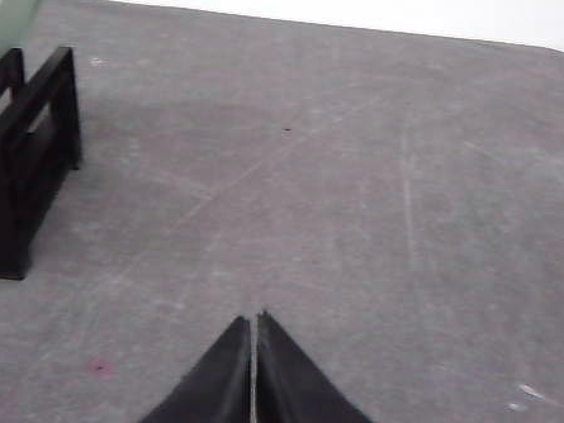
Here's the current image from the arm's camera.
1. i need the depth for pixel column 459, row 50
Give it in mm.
Looks like 689 mm.
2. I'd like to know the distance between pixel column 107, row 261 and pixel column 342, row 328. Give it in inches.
Approximately 5.0 in.
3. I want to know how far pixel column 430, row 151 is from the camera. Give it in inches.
It's roughly 18.1 in from the lens.
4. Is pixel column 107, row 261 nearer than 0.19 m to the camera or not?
No
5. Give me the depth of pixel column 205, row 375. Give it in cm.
9.9 cm, roughly.
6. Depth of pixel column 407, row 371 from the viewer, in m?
About 0.271 m from the camera.
